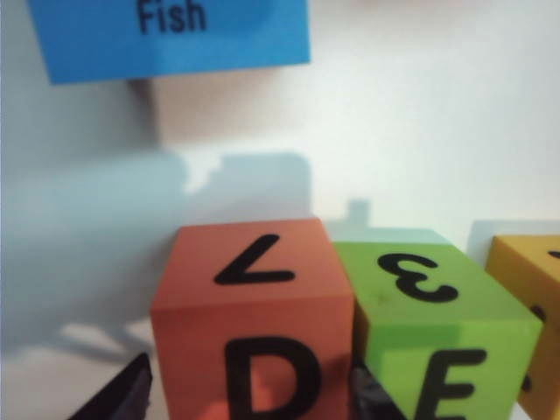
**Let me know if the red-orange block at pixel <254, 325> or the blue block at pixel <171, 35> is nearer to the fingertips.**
Comparing distances from the fingertips to the red-orange block at pixel <254, 325> and to the blue block at pixel <171, 35>, the shorter one belongs to the red-orange block.

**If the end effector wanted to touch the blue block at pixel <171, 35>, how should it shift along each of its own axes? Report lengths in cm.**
Using the gripper's own axes, the move from the fingertips to the blue block at pixel <171, 35> is 1.2 cm to the left, 7.2 cm up and 1.6 cm forward.

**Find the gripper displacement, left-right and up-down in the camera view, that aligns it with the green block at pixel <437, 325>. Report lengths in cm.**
Lining the jaws up with the green block at pixel <437, 325> requires a translation of 4.9 cm to the right and 0.1 cm up.

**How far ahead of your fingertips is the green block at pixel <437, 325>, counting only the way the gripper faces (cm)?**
The approach depth from the fingertips to the green block at pixel <437, 325> is about 1.4 cm.

